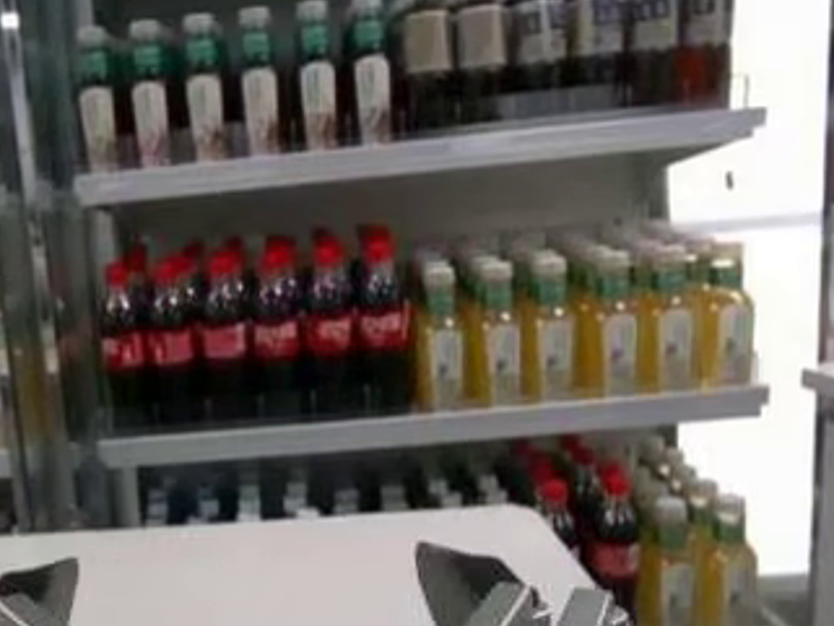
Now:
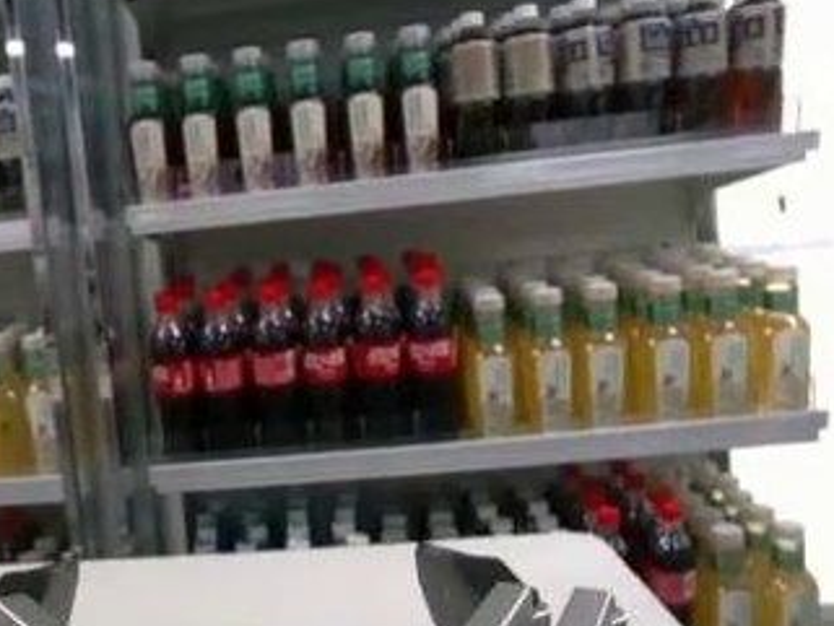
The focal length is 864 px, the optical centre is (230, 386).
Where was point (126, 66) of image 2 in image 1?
[76, 31]
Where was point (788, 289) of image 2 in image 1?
[733, 265]
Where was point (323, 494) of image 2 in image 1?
[274, 469]
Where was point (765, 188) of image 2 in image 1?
[713, 164]
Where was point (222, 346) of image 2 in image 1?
[172, 319]
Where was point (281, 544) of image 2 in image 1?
[232, 517]
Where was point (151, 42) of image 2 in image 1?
[103, 7]
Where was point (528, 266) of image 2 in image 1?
[481, 240]
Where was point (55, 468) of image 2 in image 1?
[2, 443]
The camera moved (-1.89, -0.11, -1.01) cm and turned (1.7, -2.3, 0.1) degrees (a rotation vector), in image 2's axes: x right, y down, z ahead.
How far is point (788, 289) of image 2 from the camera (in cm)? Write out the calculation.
Same point in image 1: (733, 265)
Lens distortion: small
Without the rotation = (733, 265) rotated by (-1.7, 2.3, -0.1) degrees = (778, 287)
Parallax in x = 778 - 788 = -10 px
Pixels from centre = 778 - 230 = 548 px
Depth = (focal length × move right - pixels from centre × move ahead) / parallax = (864 × (-1.89) - 548 × (-1.01)) / (-10) = (-1632.96 - (-553.48)) / (-10) = -1079.48 / (-10) = 107.9 cm
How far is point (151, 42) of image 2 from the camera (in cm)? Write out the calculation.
Same point in image 1: (103, 7)
Lens distortion: small
Without the rotation = (103, 7) rotated by (-1.7, 2.3, -0.1) degrees = (139, 39)
Parallax in x = 139 - 151 = -12 px
Pixels from centre = 139 - 230 = -91 px
Depth = (focal length × move right - pixels from centre × move ahead) / parallax = (864 × (-1.89) - (-91) × (-1.01)) / (-12) = (-1632.96 - 91.91) / (-12) = -1724.87 / (-12) = 143.7 cm
